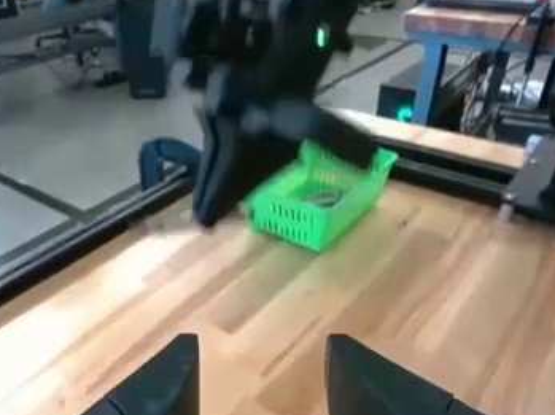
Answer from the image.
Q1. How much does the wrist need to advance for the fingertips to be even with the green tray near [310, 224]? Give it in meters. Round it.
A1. 0.38 meters.

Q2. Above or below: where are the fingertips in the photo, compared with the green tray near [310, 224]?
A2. Below.

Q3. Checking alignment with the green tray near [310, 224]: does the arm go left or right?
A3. Right.

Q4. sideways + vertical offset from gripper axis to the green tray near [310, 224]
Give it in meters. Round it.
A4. Right: 0.07 meters; down: 0.07 meters.

